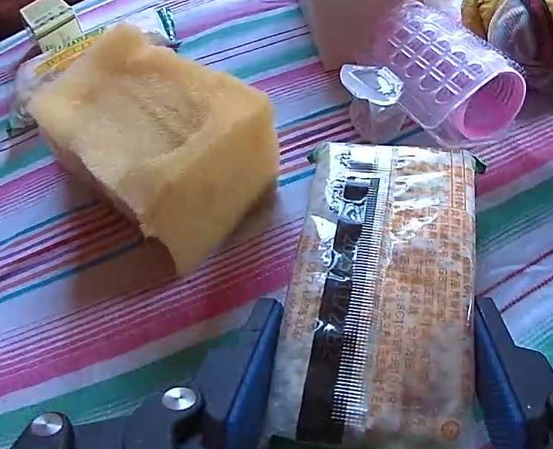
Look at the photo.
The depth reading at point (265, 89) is 0.207 m.
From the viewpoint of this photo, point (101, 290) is 0.151 m away.
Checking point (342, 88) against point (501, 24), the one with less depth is point (501, 24).
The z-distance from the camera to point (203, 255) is 0.147 m.
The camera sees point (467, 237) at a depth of 0.115 m.
